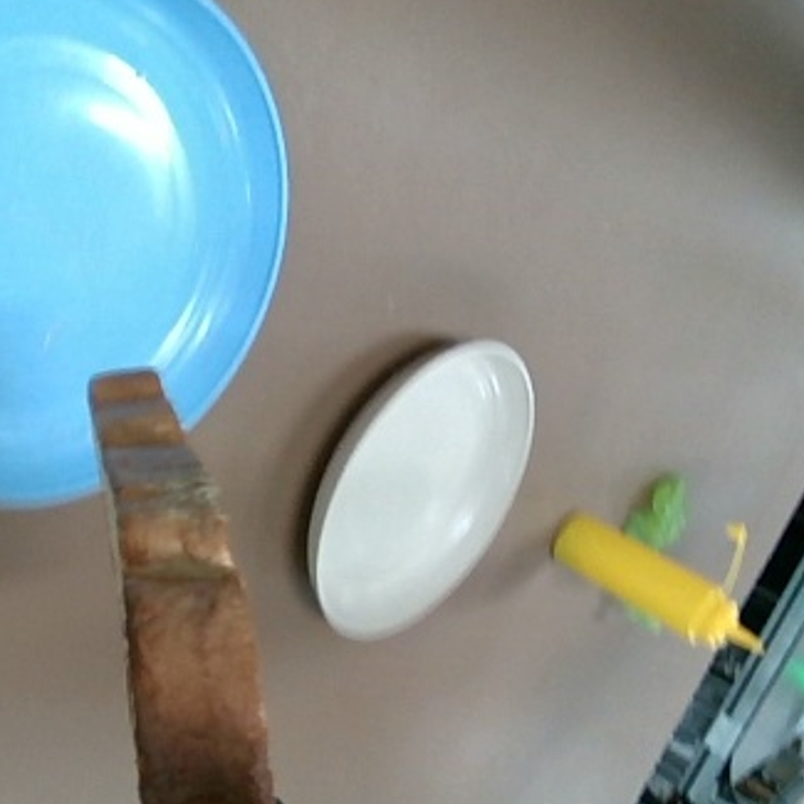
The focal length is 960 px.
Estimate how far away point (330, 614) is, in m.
0.588
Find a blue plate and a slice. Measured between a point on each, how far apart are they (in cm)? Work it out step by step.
Blue plate: pixel (8, 184), depth ≈ 33.7 cm
Slice: pixel (189, 639), depth ≈ 13.1 cm
Difference in the image plane ≈ 15.2 cm
Depth difference = 33.7 - 13.1 = 20.6 cm
Total distance = √(difference in the image plane² + depth difference²) = √(15.2² + 20.6²) = 25.6 cm
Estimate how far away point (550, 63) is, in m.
0.532
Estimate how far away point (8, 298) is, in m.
0.355
